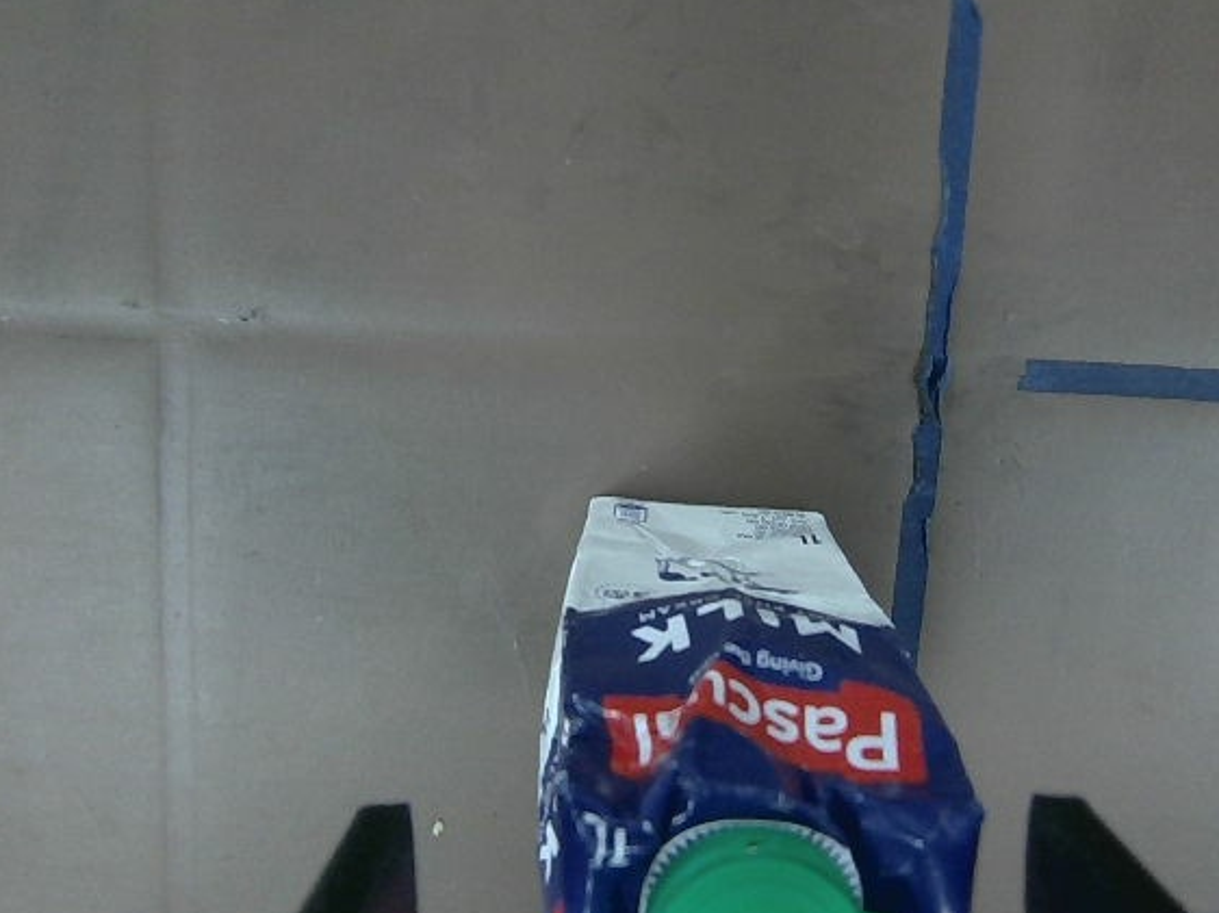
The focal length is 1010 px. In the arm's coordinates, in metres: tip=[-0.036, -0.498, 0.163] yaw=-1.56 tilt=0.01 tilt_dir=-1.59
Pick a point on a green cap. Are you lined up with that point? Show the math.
Green cap: pixel (745, 898)
Where the gripper would land: (714, 825)
Offset right in the picture ≈ 0.002 m
Offset up in the picture ≈ 0.002 m
Picture right, in the arm's axes = (cos(yaw), sin(yaw)) = (cos(-1.56), sin(-1.56)) = (0.011, -1.000)
Picture up, in the arm's axes = (-sin(yaw), cos(yaw)) = (1.000, 0.011)
Move = offset right × picture right + offset up × picture up = 0.002 × (0.011, -1.000) + 0.002 × (1.000, 0.011) = (0.002, -0.002) m
Target = tip + move = (-0.036, -0.498) + (0.002, -0.002) = (-0.034, -0.500) m
Distance to move = √(0.002² + (-0.002)²) = 0.003 m
Lined up (within 0.02 m)? 0.003 < 0.02, so yes
